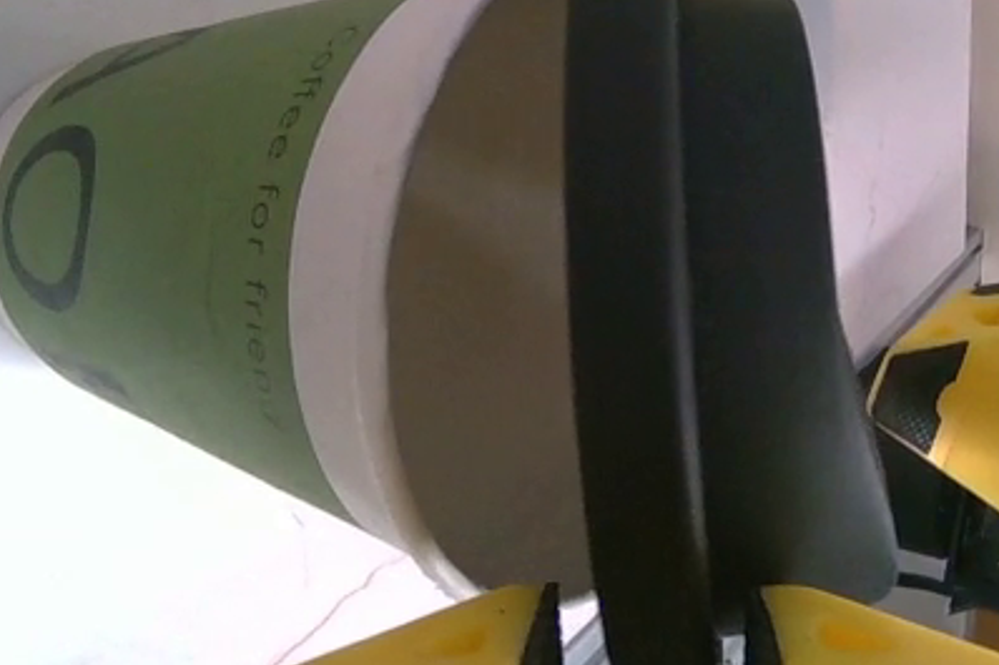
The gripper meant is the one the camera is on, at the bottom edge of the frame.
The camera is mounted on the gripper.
How should the TCP move, along its own three axes, to reach the paper cup @ (274, 229)? Reply in plain English. Answer: Measured from the fingertips in the gripper frame, the paper cup @ (274, 229) lies 3.7 centimeters to the left, 3.4 centimeters up and 1.9 centimeters forward.
